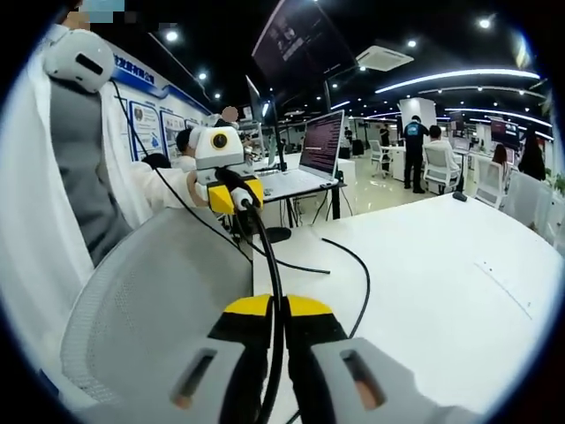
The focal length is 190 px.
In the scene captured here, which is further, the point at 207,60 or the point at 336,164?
the point at 207,60

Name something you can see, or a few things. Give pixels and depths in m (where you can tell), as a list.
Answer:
- cable (273,264)
- gland (241,196): 0.191 m

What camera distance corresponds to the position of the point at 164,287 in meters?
0.215

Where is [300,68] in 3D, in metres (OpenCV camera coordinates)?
(0.068, -0.527, 0.526)

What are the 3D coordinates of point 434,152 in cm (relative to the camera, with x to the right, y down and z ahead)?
(196.5, -78.2, 169.6)

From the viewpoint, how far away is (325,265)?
1.448ft

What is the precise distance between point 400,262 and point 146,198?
60.1 centimetres

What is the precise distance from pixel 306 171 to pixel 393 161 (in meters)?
4.006

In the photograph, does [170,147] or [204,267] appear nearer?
[204,267]

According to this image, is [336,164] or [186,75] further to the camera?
[186,75]

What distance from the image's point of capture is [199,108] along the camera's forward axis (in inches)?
133.56

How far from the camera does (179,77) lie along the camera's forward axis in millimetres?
2141

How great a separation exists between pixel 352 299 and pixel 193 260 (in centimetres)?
31.4

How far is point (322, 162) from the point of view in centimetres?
65.8

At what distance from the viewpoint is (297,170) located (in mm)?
841

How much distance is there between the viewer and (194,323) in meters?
0.224

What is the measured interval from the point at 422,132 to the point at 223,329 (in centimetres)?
383.1

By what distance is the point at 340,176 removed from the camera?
72.9 cm
